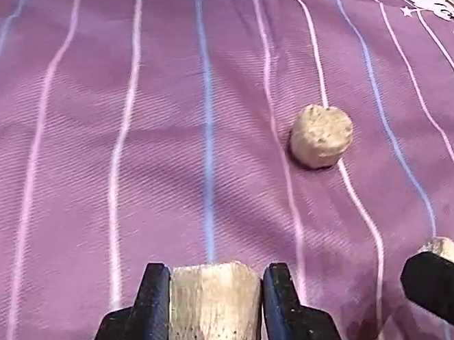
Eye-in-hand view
### What horizontal direction, left or right, takes the round chunk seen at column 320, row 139 to the purple striped cloth seen at column 137, row 34 in this picture?
Left

### Assess: is the round chunk narrow enough for a finger spread of 2.3 in? Reply YES or NO.
YES

### The purple striped cloth seen at column 137, row 34 is the goal: which vertical direction on screen gets the round chunk there?
Up

